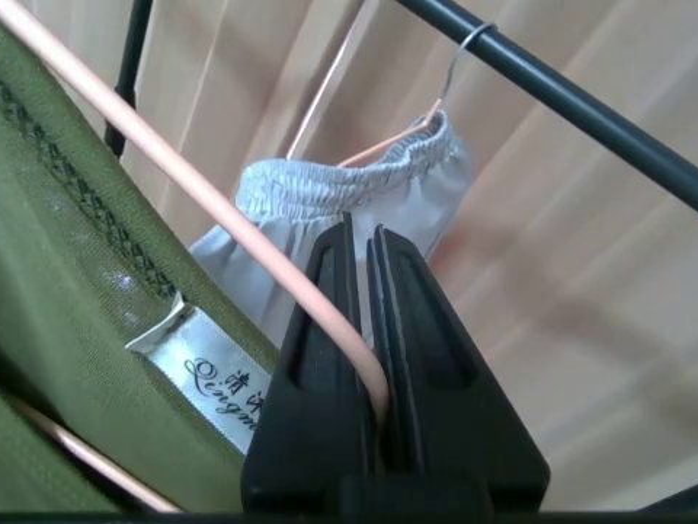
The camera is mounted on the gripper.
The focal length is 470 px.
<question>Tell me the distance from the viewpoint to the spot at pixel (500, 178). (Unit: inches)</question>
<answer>Approx. 26 inches</answer>
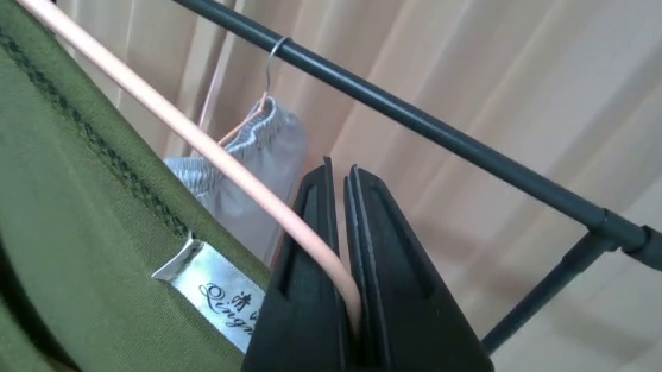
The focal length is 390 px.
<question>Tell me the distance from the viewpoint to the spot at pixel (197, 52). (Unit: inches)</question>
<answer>Approx. 28 inches</answer>
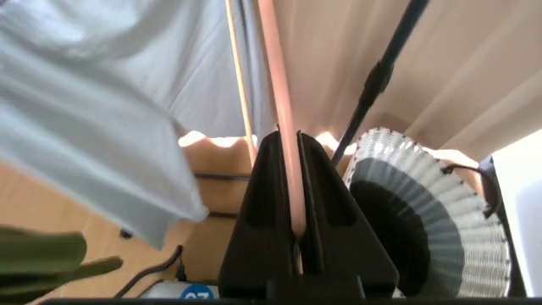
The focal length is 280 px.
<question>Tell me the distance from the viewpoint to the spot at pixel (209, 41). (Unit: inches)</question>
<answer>Approx. 18 inches</answer>
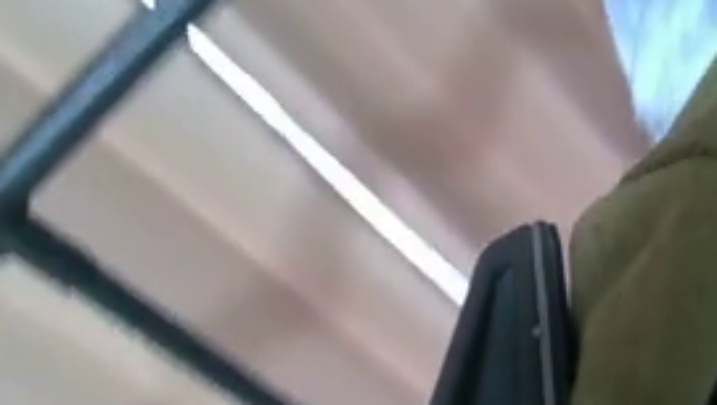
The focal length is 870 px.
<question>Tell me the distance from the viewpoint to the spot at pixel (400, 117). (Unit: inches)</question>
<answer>Approx. 31 inches</answer>
